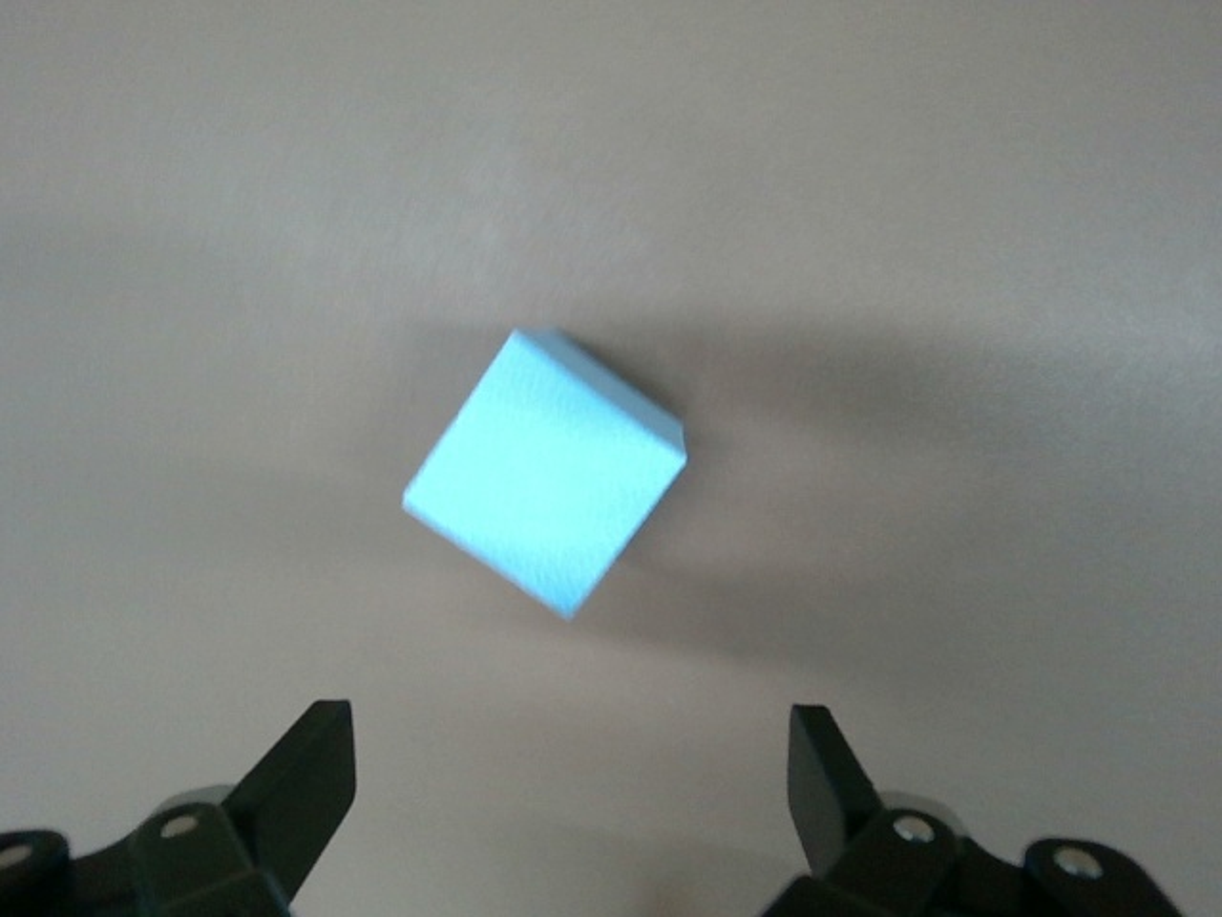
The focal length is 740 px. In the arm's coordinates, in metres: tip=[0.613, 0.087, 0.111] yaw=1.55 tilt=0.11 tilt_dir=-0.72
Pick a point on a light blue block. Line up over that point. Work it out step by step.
Light blue block: at (554, 463)
Spot straight below the gripper: (610, 580)
Gap right in the picture ~ -0.010 m
Gap up in the picture ~ 0.055 m
Picture right, in the arm's axes = (cos(yaw), sin(yaw)) = (cos(1.55), sin(1.55)) = (0.021, 1.000)
Picture up, in the arm's axes = (-sin(yaw), cos(yaw)) = (-1.000, 0.021)
Move = gap right * picture right + gap up * picture up = -0.010 * (0.021, 1.000) + 0.055 * (-1.000, 0.021) = (-0.055, -0.009) m
Goal = tip + move = (0.613, 0.087) + (-0.055, -0.009) = (0.558, 0.078) m
Length of the move = sqrt((-0.055)**2 + (-0.009)**2) = 0.056 m
Lined up before the move (within 0.02 m)? 0.056 >= 0.02, so no
